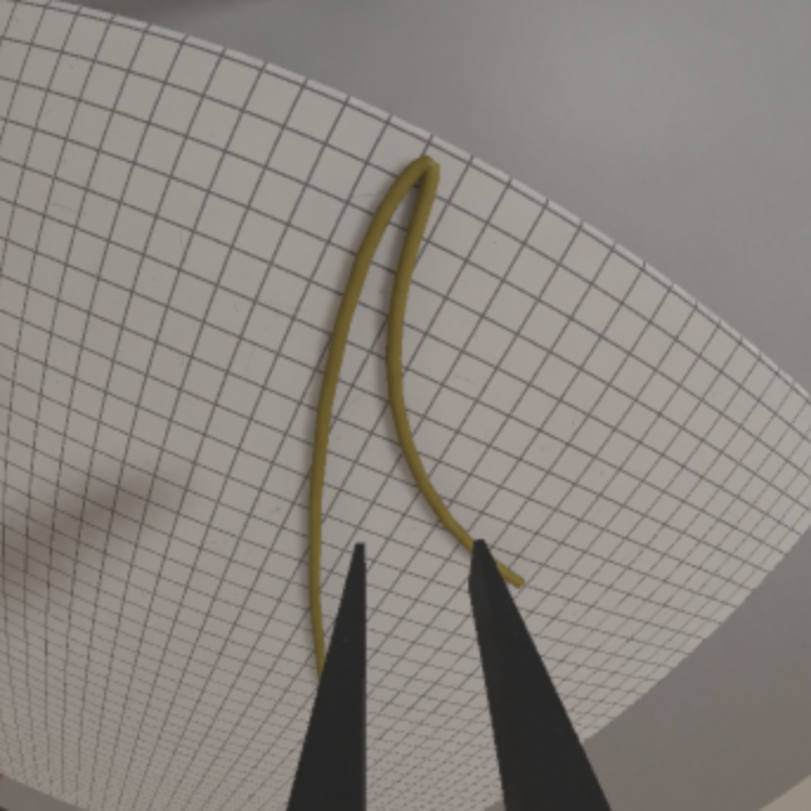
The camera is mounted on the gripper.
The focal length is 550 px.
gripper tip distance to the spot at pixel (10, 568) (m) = 0.324
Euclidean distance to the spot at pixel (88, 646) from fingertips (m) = 0.337
